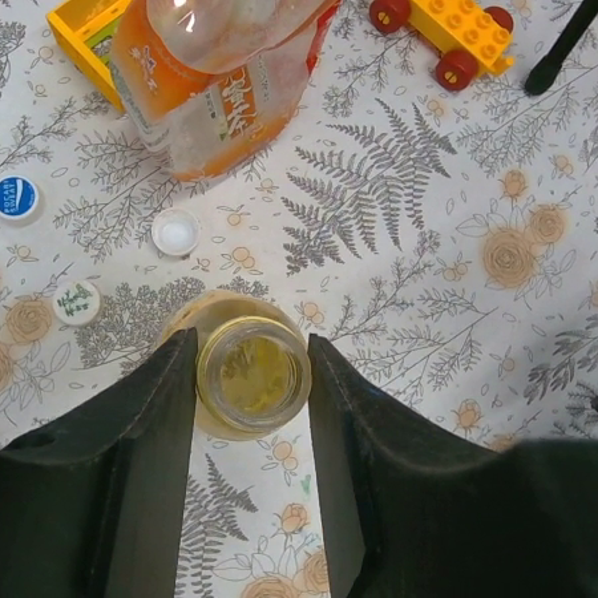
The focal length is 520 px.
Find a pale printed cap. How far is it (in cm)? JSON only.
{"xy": [79, 300], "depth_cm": 33.1}
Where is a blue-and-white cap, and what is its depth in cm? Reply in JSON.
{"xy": [13, 198], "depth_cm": 32.0}
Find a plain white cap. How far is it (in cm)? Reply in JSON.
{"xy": [177, 233], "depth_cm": 34.4}
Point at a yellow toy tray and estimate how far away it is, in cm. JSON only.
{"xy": [89, 20], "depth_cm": 33.6}
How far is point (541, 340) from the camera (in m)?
0.38
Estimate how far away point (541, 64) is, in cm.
37.3
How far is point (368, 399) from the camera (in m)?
0.10
